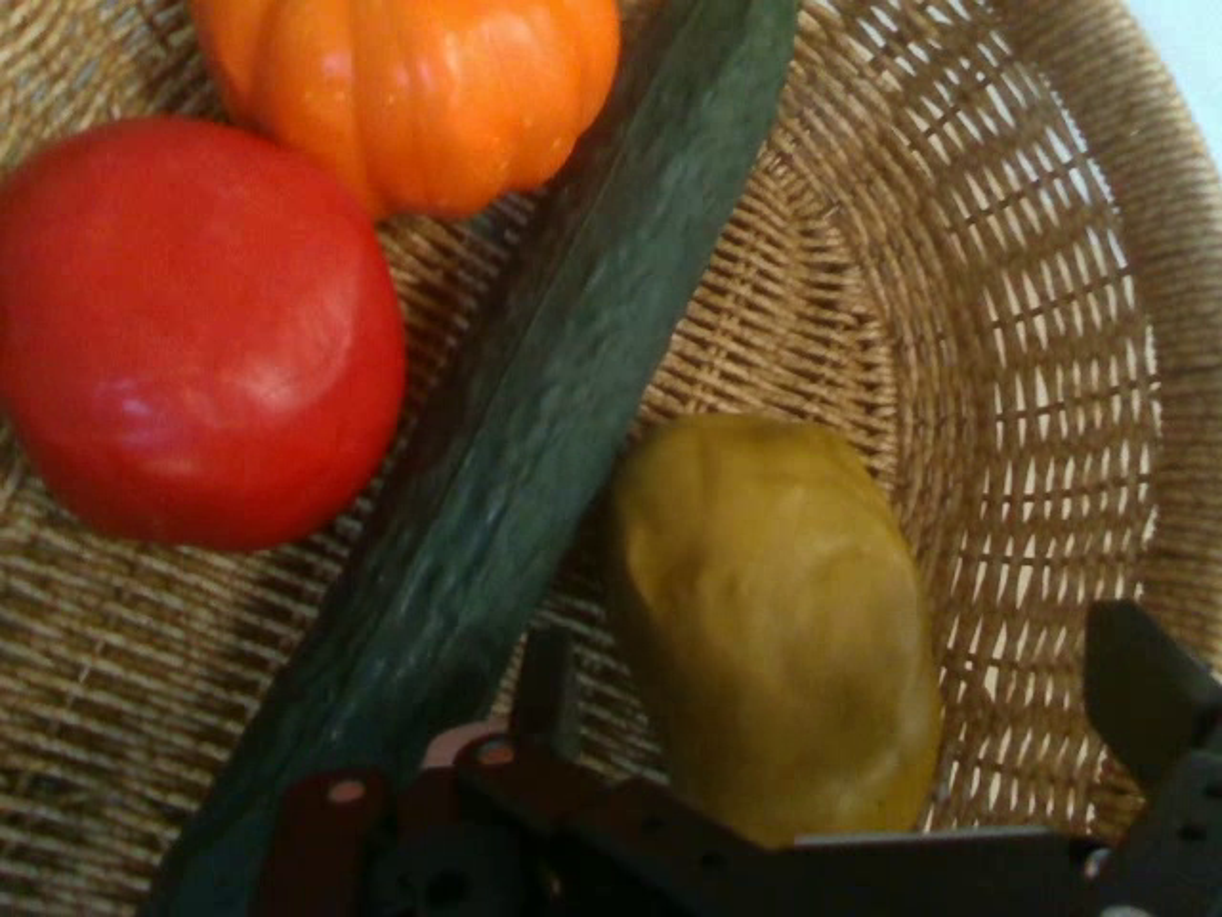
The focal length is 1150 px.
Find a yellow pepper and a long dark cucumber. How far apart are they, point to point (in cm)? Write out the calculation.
Yellow pepper: pixel (781, 621), depth ≈ 20.6 cm
Long dark cucumber: pixel (524, 447), depth ≈ 21.1 cm
Offset across the image ≈ 5.6 cm
Depth offset = 21.1 - 20.6 = 0.5 cm
Distance = √(offset across the image² + depth offset²) = √(5.6² + 0.5²) = 5.6 cm
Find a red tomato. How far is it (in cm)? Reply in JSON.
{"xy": [191, 335], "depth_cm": 18.4}
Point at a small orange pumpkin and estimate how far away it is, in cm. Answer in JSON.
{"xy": [411, 86], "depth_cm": 20.7}
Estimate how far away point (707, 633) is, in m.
0.20
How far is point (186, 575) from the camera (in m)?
0.23
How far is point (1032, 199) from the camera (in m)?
0.27
